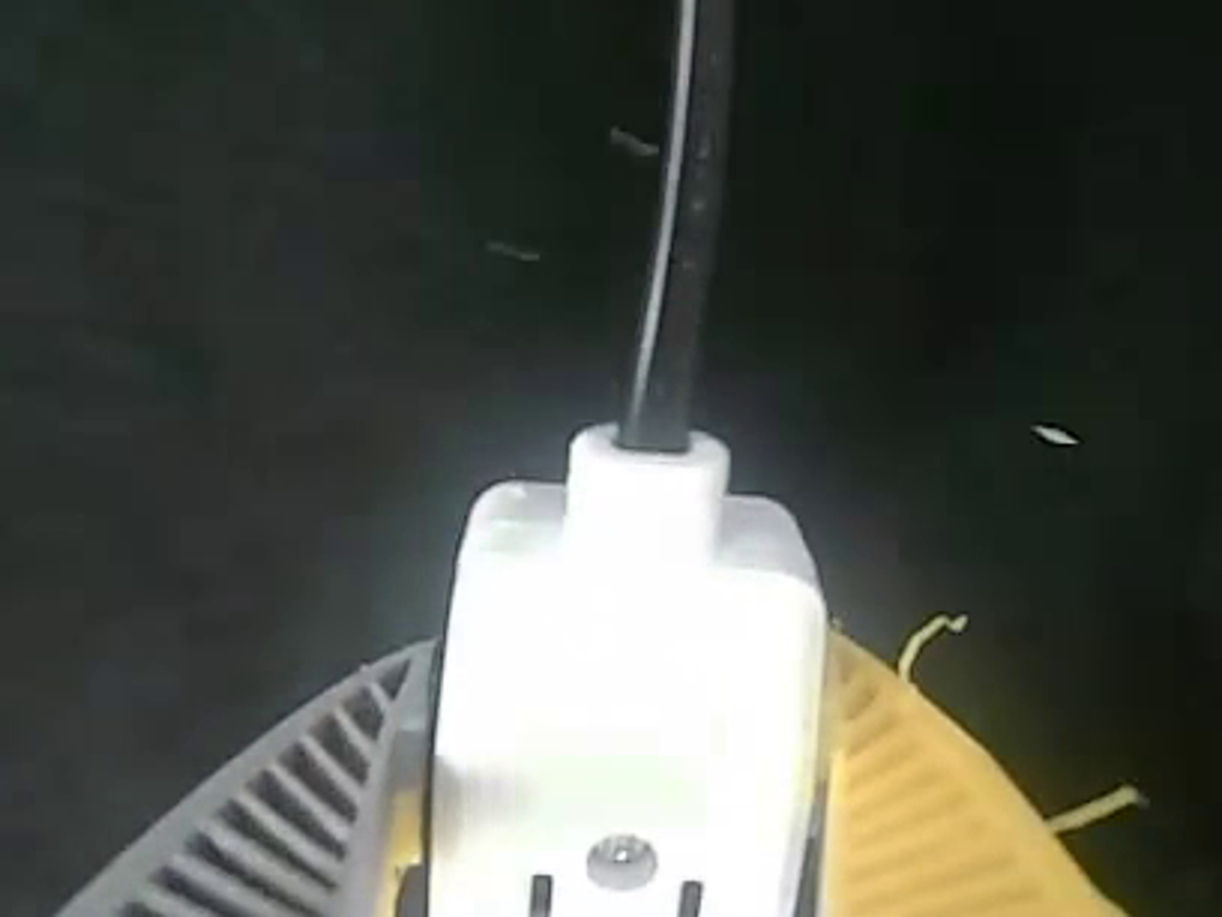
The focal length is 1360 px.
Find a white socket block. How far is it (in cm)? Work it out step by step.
Position in the image: (636, 633)
Opposite edges: (434, 746), (814, 771)
Span in pixels = sqrt((814 - 434)^2 + (771 - 746)^2) = 381 px
Physical span: about 3.2 cm
Distance from the camera = focal length * physical span / span in pixels = 1360 * 3.2 / 381 = 11.4 cm
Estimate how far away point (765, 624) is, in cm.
11.4
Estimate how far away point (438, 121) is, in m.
0.14
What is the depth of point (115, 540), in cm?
15.9
